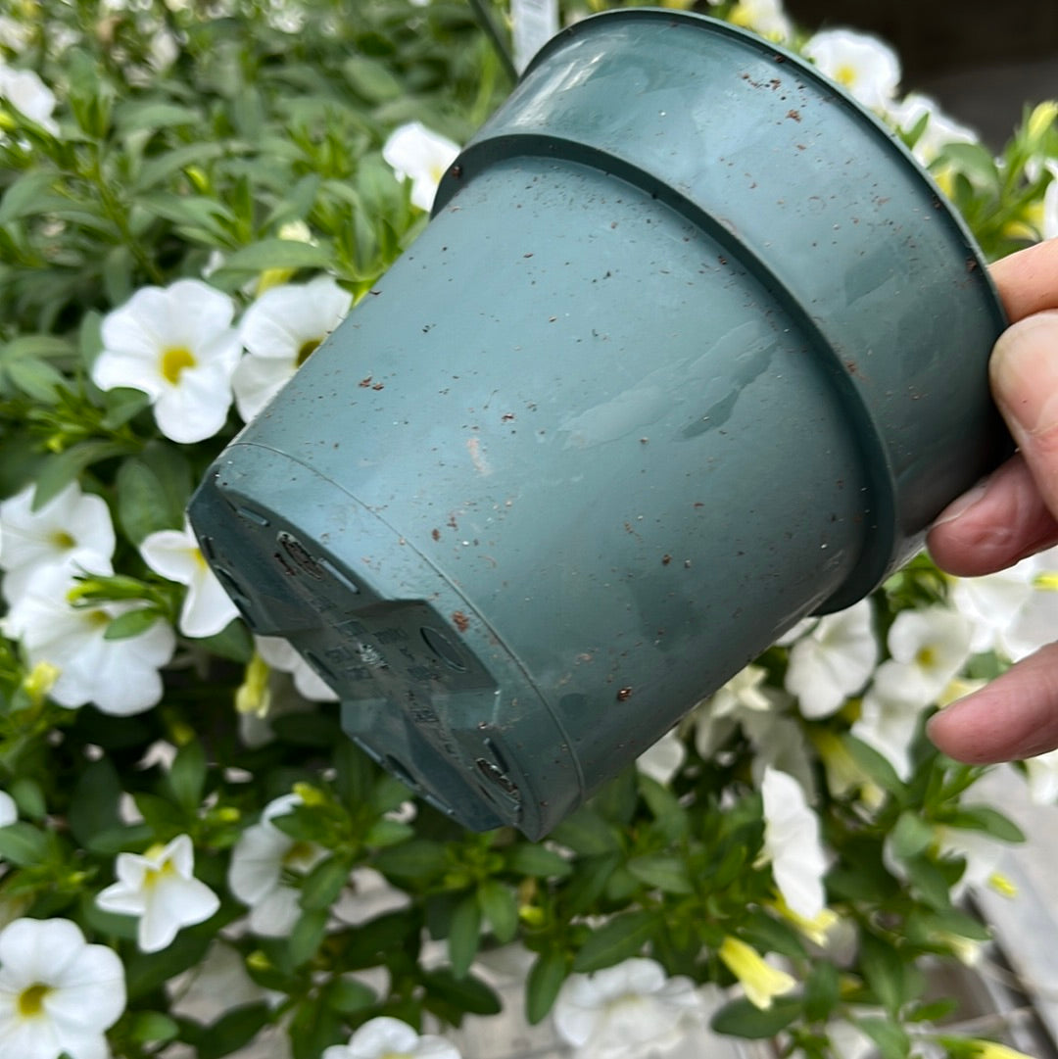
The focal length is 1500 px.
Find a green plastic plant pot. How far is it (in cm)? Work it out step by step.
Pixel: (610, 416)
Opposite edges: (343, 721), (884, 130)
Apparent size = sqrt((884 - 343)^2 + (721 - 130)^2) = 801 px
Physical size: about 11.9 cm
Depth = focal length * physical size / apparent size = 1500 * 11.9 / 801 = 22.3 cm
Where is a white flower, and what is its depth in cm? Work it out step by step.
Pixel: (174, 356)
Opposite edges: (147, 288), (207, 436)
Apparent size = sqrt((207 - 147)^2 + (436 - 288)^2) = 160 px
Physical size: about 3.1 cm
Depth = focal length * physical size / apparent size = 1500 * 3.1 / 160 = 29.1 cm
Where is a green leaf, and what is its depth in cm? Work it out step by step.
Pixel: (276, 257)
Opposite edges: (224, 260), (328, 253)
Apparent size = sqrt((328 - 224)^2 + (260 - 253)^2) = 104 px
Physical size: about 2.1 cm
Depth = focal length * physical size / apparent size = 1500 * 2.1 / 104 = 30.3 cm
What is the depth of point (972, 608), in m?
0.324
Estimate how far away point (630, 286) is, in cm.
22.4
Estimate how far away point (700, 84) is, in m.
0.227
